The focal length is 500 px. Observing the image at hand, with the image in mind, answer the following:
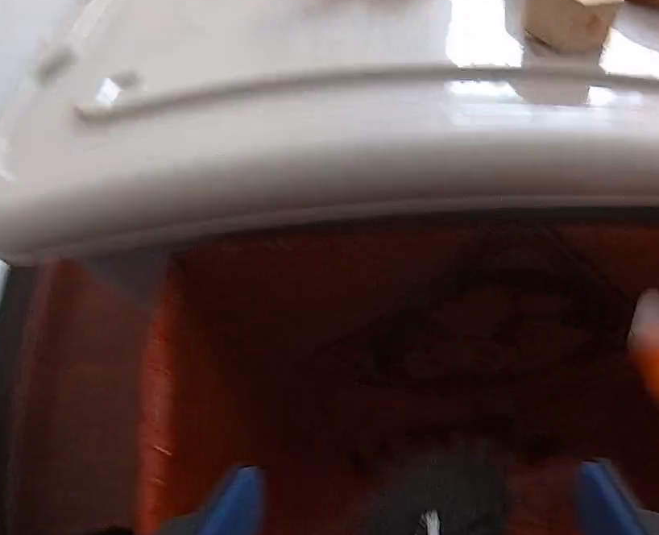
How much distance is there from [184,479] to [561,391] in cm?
29.0

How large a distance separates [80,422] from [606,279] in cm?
59.5

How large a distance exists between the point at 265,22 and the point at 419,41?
91 millimetres

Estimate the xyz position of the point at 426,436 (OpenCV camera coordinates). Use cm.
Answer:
(8.6, 15.1, 42.2)

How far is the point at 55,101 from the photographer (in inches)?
10.12

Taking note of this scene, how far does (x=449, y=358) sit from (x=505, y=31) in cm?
21.1

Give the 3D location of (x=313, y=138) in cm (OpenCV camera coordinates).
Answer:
(-0.8, -5.3, 19.9)

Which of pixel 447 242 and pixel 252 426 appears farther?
pixel 252 426

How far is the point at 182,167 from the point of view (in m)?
0.20

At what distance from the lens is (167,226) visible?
0.20m

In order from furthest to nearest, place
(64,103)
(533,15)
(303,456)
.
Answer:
1. (303,456)
2. (64,103)
3. (533,15)

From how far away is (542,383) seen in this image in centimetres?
34.3

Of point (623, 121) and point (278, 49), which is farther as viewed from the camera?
point (278, 49)

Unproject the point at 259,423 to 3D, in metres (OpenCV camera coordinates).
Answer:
(-0.047, 0.097, 0.305)

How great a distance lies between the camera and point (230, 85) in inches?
9.01

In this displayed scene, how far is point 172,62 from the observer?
253 millimetres

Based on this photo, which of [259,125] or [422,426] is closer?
[259,125]

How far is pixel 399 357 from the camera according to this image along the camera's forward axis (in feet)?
1.04

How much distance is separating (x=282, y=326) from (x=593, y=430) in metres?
0.30

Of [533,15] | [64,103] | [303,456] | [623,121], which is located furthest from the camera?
[303,456]

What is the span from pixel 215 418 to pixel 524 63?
23.7 centimetres

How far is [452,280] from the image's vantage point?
253 millimetres

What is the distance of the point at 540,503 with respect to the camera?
0.38m
